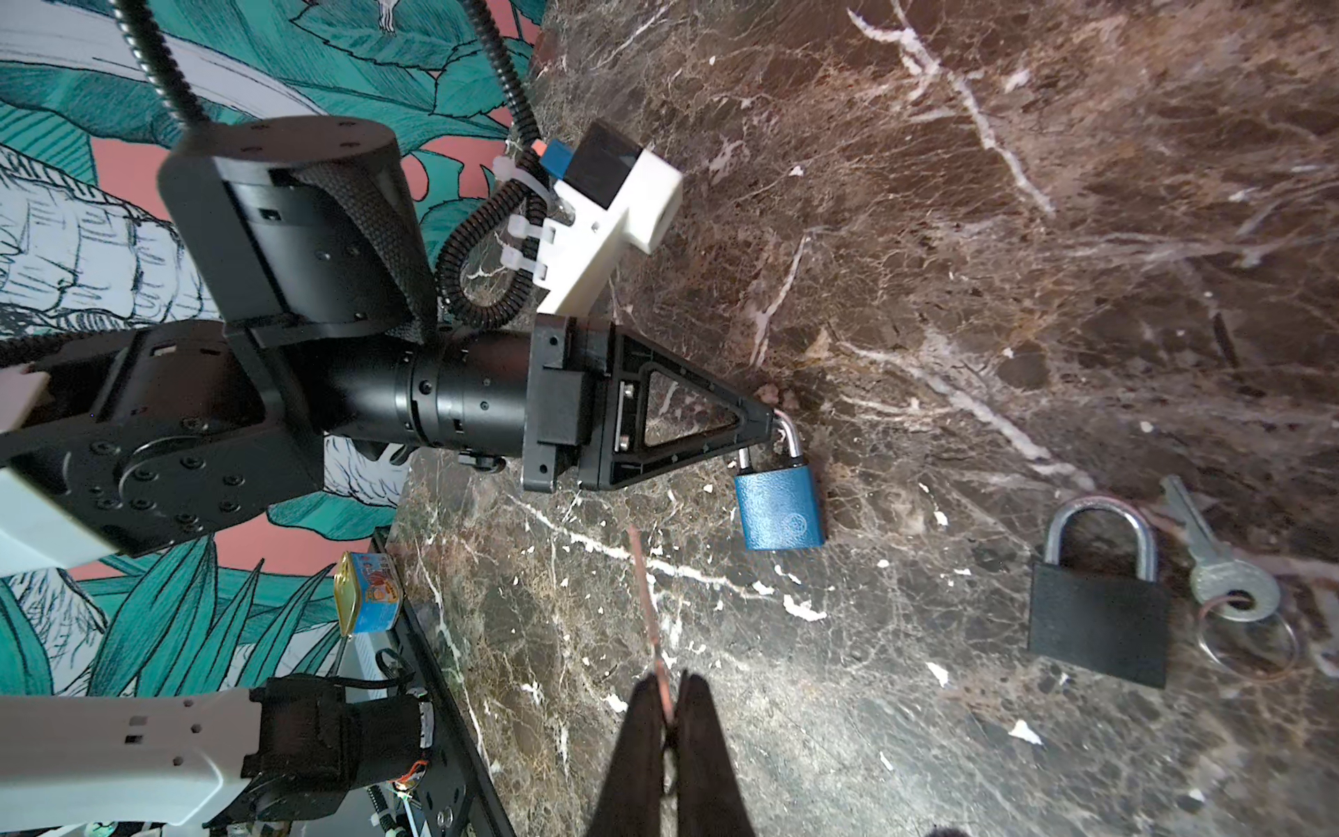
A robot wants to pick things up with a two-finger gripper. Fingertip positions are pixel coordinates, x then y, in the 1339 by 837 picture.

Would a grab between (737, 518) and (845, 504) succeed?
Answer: Yes

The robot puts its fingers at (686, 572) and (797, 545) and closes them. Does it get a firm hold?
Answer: No

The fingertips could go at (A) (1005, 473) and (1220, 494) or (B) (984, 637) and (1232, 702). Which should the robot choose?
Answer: B

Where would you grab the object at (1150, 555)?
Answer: [[996, 561], [1227, 609]]

